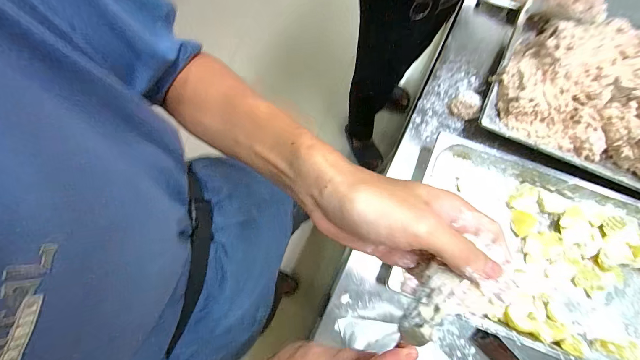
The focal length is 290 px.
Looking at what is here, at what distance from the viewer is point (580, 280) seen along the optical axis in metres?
0.58

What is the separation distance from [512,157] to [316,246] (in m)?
1.09

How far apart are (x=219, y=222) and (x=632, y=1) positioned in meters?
1.19

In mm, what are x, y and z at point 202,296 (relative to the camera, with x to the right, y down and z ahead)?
(-158, 157, 397)

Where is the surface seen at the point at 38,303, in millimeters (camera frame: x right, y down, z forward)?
(-160, 70, 167)

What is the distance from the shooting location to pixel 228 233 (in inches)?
16.56

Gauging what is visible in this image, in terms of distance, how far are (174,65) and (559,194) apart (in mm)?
733

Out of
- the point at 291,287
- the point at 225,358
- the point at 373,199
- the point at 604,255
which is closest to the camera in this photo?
the point at 373,199

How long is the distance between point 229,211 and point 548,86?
632 mm

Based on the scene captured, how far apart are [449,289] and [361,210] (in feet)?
0.28

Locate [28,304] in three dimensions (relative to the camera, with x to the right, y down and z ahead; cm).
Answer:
(-16.1, 6.9, 16.2)

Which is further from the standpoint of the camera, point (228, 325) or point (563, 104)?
point (563, 104)

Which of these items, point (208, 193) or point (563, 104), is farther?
point (563, 104)

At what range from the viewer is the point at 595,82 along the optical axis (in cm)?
54.9

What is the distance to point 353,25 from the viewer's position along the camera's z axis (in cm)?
94.8

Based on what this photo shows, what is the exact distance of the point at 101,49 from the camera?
0.22 m

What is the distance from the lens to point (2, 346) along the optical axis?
0.502 feet

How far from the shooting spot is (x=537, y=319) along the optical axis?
21.80 inches

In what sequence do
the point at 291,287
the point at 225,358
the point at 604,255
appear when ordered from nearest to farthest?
the point at 225,358 → the point at 604,255 → the point at 291,287

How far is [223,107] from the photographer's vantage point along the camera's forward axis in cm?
28.5

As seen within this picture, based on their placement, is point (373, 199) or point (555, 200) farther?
point (555, 200)

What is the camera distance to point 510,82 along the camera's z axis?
0.58 m

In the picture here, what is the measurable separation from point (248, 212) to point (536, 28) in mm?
780
